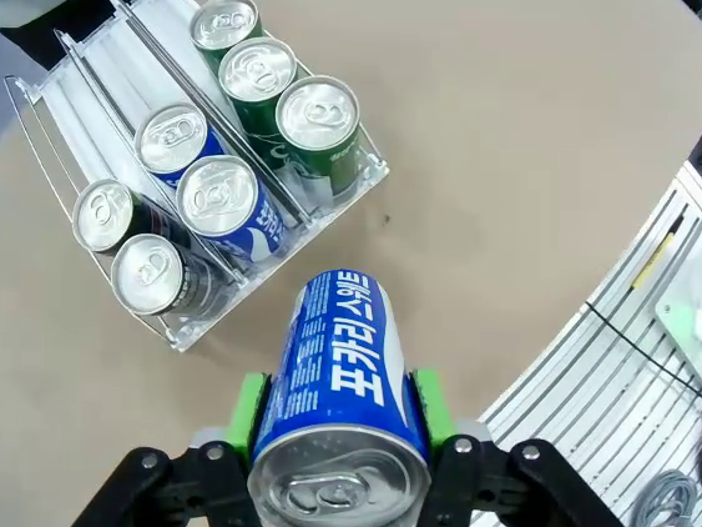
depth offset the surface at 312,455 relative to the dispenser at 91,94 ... -314 millimetres.
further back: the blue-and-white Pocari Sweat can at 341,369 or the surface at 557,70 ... The surface at 557,70.
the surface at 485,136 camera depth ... 412 millimetres.
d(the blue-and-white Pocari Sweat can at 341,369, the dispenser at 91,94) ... 466 millimetres.
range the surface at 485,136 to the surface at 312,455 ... 378 millimetres.
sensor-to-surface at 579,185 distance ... 405 millimetres.
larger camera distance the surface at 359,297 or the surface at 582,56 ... The surface at 582,56.
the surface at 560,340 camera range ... 510 millimetres.
